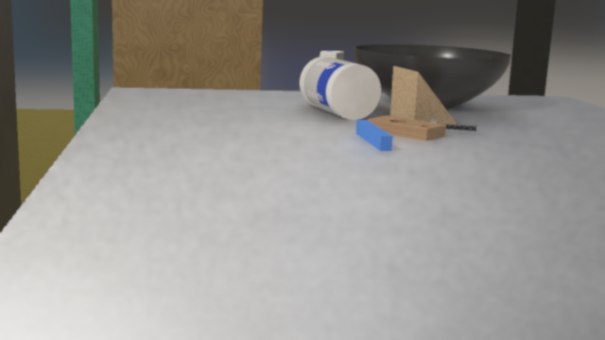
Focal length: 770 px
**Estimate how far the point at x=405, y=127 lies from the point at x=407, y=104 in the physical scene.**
7.9 cm

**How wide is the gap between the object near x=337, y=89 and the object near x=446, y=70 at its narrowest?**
3.1 cm

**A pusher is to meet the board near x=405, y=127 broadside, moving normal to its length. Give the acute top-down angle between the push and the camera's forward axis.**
40 degrees

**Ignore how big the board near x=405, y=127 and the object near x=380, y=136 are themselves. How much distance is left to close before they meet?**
1.7 cm

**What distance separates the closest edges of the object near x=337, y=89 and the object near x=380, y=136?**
8.4 cm

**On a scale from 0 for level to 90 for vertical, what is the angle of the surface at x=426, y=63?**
80 degrees

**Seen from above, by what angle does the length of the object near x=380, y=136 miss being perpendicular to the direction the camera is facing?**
78 degrees

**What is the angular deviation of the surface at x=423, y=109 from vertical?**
0 degrees

